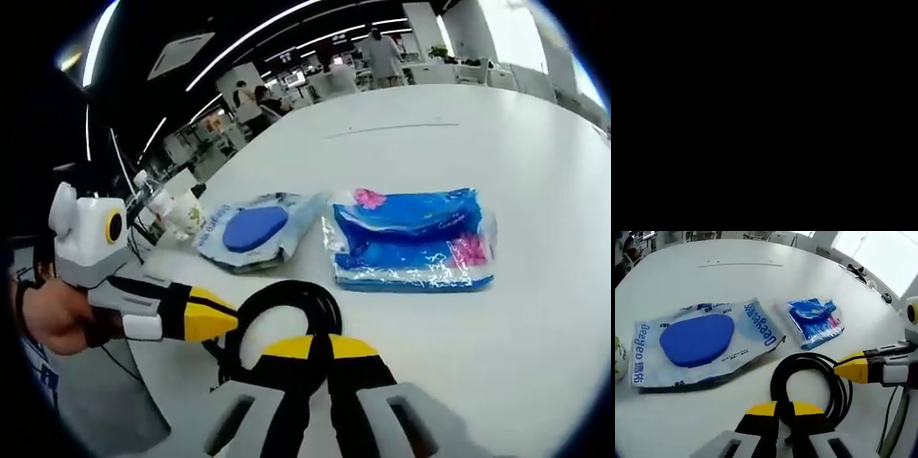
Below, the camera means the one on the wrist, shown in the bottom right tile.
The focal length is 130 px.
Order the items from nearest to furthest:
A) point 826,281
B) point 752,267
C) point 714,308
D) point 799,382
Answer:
1. point 799,382
2. point 714,308
3. point 752,267
4. point 826,281

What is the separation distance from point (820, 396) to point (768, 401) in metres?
0.069

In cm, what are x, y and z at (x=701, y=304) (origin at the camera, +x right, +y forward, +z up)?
(-11.2, 18.8, 6.6)

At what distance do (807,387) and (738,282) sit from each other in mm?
259

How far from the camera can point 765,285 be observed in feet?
0.916

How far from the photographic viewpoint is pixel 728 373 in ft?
0.427

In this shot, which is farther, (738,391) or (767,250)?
(767,250)

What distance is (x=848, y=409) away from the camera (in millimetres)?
129

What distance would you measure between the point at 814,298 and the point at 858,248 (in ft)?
8.667

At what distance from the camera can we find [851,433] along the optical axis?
113 millimetres

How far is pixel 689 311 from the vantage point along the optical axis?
176 mm

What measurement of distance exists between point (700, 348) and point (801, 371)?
132mm

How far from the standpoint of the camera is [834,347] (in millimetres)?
207

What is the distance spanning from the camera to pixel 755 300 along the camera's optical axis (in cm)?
20.1

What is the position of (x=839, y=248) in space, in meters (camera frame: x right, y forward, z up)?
(1.467, 1.818, 2.080)

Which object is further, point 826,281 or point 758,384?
point 826,281

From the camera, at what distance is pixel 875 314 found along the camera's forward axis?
41.5 cm

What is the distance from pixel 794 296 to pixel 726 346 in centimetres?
20.4

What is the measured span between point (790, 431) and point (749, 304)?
0.189 metres

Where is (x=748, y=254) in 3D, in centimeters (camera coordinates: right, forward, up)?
(-8.9, 43.0, 36.8)

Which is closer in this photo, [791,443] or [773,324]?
[791,443]

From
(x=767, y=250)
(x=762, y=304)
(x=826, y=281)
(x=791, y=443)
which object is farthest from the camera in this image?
(x=767, y=250)

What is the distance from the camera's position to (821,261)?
2.514ft
